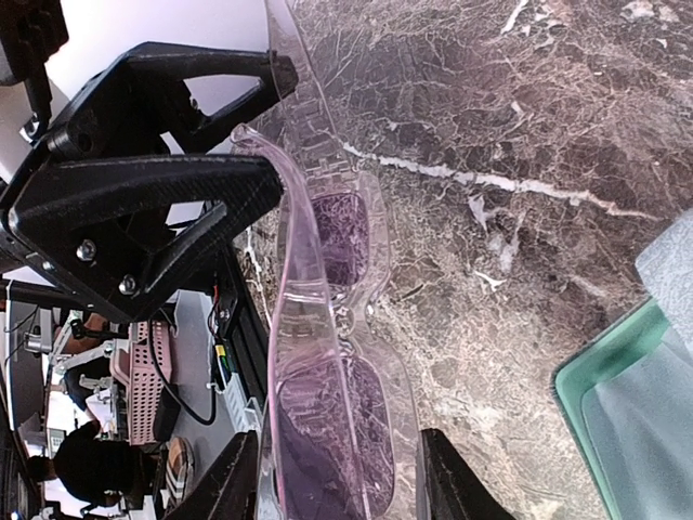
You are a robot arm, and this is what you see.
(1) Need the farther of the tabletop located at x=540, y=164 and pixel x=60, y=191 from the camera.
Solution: The tabletop located at x=540, y=164
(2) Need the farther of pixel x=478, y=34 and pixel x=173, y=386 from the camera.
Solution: Pixel x=173, y=386
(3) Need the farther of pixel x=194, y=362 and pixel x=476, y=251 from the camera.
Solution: Pixel x=194, y=362
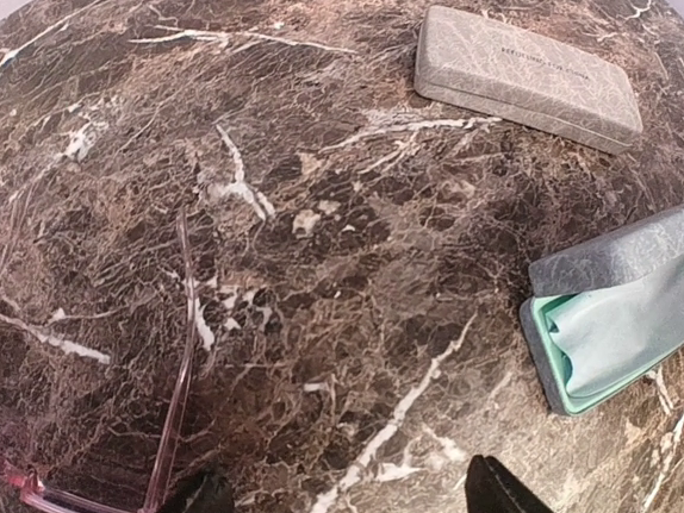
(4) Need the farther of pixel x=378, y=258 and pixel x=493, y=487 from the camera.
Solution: Pixel x=378, y=258
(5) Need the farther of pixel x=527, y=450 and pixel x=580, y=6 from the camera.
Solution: Pixel x=580, y=6
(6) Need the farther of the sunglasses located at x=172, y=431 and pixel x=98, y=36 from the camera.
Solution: Pixel x=98, y=36
